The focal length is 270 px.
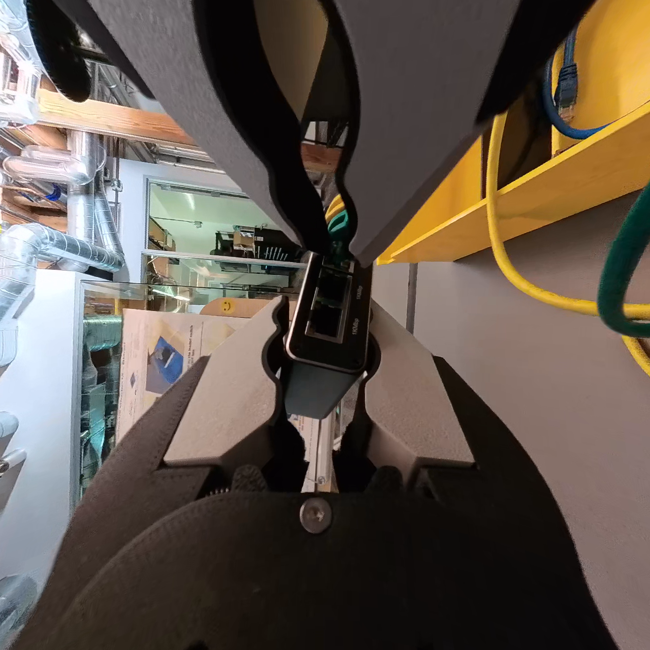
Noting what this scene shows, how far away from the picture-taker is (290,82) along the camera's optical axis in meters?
0.072

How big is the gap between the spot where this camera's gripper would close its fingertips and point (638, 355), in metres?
0.210

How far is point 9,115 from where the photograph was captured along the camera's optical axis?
6.411ft

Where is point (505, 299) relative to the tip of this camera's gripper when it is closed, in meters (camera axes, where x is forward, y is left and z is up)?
(0.130, -0.188, 0.012)

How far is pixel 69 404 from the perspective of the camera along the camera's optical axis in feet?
7.477

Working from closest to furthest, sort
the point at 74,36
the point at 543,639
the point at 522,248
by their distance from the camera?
the point at 543,639
the point at 522,248
the point at 74,36

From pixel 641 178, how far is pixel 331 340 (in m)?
0.232

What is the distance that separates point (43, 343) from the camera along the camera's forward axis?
2.224 meters

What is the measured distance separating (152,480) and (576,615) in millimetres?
79

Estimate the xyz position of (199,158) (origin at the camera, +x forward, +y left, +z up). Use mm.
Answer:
(4120, 1895, 2519)

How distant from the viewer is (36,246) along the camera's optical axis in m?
2.112

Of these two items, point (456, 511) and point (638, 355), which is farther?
point (638, 355)

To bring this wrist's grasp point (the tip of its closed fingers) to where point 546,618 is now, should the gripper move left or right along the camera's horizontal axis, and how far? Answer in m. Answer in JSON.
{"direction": "right", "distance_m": 0.032}

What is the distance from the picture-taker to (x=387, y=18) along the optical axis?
0.034 metres

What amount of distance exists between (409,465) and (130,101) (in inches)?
183.23

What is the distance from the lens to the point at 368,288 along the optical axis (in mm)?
107

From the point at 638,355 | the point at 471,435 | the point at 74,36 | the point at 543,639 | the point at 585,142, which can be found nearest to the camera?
the point at 543,639

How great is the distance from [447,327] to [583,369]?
159mm

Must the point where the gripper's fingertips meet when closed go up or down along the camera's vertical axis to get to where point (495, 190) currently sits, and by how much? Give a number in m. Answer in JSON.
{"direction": "up", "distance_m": 0.074}

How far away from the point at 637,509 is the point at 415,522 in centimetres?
24.7

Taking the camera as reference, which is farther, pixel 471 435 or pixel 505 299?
pixel 505 299

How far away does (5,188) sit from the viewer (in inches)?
98.94

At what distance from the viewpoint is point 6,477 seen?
2.189 meters

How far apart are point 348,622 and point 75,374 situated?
3.103 meters

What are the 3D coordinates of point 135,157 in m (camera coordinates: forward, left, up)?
(3.704, 2.568, 2.279)

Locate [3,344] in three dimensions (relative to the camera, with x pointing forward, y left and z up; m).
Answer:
(2.064, 2.433, -0.147)

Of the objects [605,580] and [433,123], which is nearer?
[433,123]
